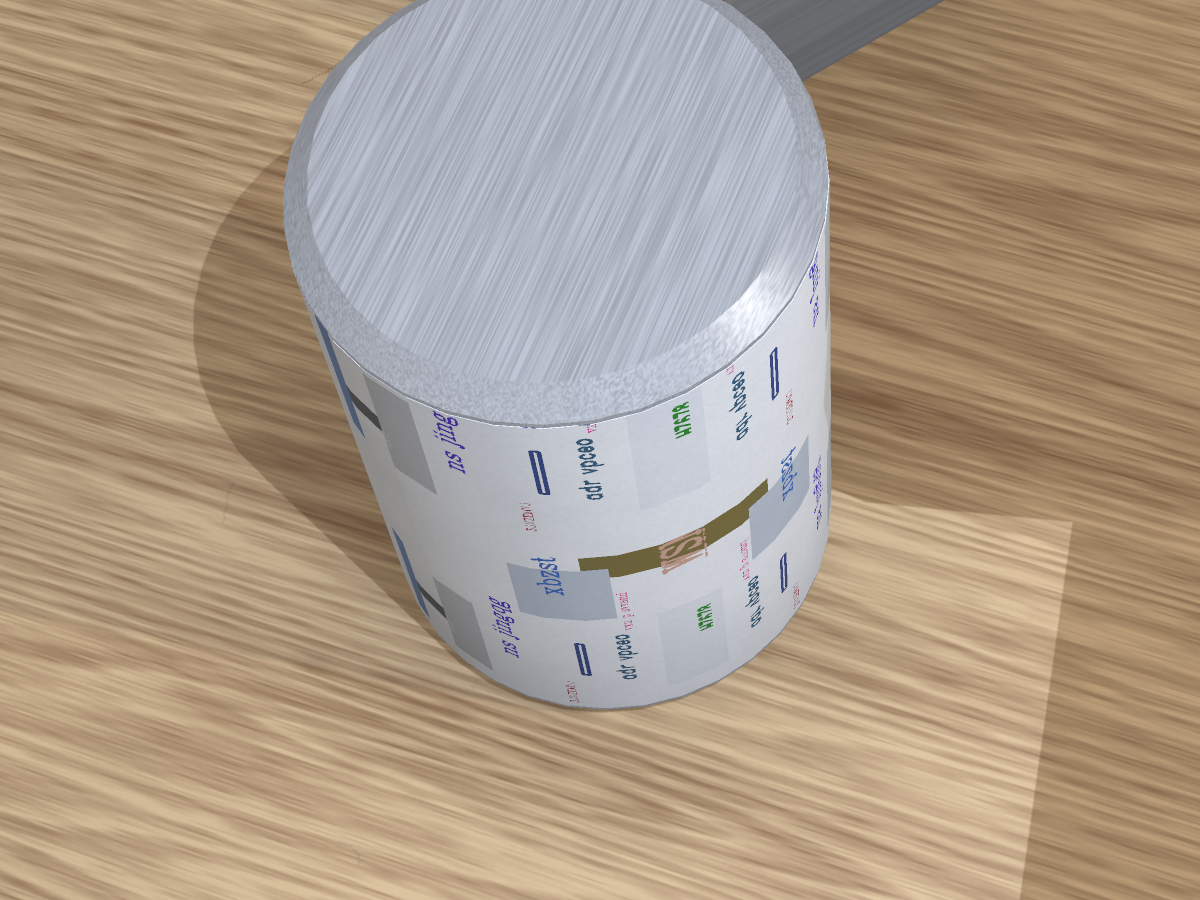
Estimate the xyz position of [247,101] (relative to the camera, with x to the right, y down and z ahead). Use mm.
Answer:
(-67, -66, 490)

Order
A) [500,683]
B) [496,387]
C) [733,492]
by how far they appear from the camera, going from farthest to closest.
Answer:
[500,683], [733,492], [496,387]

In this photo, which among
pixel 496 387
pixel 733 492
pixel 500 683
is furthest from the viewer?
pixel 500 683

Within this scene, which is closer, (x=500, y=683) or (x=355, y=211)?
(x=355, y=211)

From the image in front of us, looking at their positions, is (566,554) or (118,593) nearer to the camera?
(566,554)

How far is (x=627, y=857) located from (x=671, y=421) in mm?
104

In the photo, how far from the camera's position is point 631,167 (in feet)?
1.135

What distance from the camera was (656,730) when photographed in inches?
16.80

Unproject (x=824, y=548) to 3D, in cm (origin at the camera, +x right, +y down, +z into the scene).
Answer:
(3.7, 1.6, 43.3)

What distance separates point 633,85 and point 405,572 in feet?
0.355

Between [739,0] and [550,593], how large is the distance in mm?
122

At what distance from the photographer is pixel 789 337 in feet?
1.140

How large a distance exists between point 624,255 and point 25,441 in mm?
162

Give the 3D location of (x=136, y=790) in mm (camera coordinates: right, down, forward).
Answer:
(-77, 56, 430)

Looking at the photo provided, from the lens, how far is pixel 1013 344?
17.86 inches

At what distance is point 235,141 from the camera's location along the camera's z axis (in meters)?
0.486

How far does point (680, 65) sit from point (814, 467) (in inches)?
2.88

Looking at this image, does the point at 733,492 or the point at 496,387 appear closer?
the point at 496,387

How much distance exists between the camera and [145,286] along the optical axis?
1.554ft

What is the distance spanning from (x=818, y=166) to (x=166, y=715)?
0.519 ft

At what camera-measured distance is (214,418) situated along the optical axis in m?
0.460

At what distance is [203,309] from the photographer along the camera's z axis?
470mm

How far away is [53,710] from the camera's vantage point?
0.437 metres
